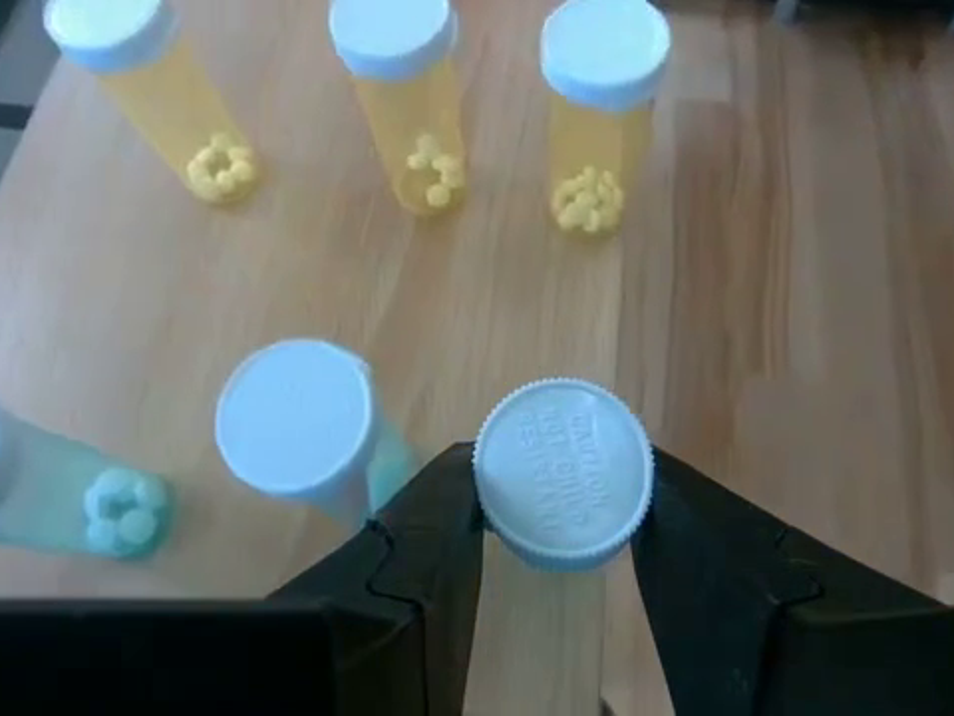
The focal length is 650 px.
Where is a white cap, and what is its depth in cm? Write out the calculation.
Pixel: (563, 458)
Edges: (498, 406), (629, 537)
Size in the image = √((629 − 498)² + (537 − 406)²) = 185 px
Real size ≈ 2.6 cm
Distance = focal length × real size / size in the image = 650 × 2.6 / 185 = 9.1 cm
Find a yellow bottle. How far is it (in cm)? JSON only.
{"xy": [116, 36], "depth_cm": 13.6}
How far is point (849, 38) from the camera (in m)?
0.382
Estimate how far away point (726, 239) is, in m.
0.339
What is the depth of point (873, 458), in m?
0.295
